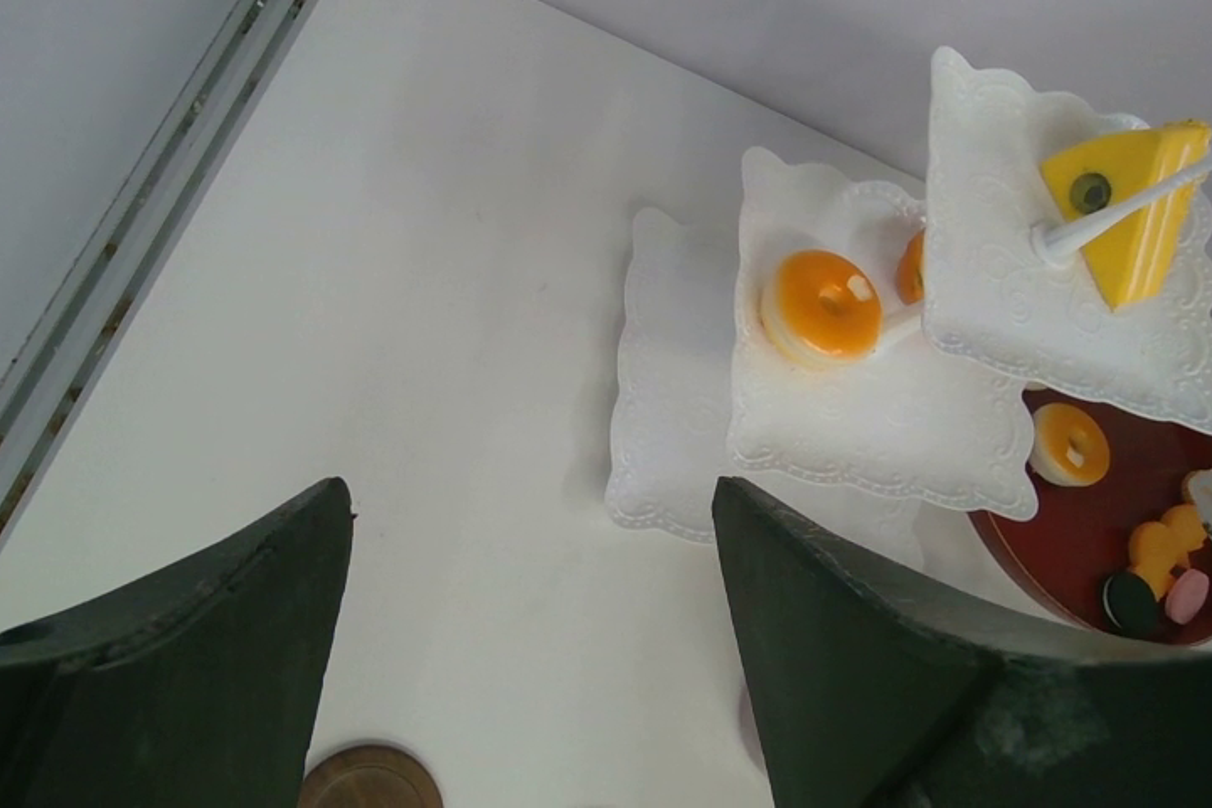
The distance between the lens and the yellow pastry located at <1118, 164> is 296 millimeters.
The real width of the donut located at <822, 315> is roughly 65 millimeters.
